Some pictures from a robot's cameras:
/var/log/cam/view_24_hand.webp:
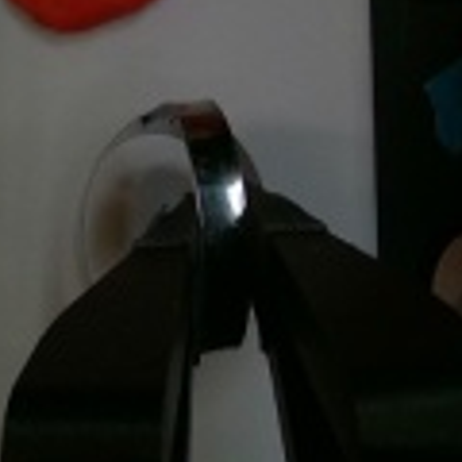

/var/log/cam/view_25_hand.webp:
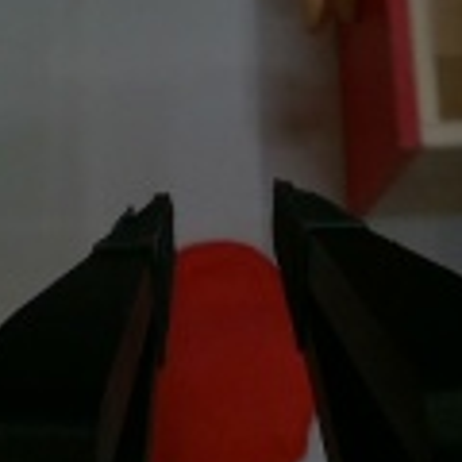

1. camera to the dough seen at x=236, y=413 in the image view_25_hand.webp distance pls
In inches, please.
About 9.7 inches.
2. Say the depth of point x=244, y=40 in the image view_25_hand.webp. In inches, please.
About 10.8 inches.
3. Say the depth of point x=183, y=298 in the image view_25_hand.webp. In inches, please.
Looks like 9.9 inches.
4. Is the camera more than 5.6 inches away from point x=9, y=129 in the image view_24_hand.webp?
Yes
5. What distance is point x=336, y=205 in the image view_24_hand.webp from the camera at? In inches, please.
I'd say 9.2 inches.
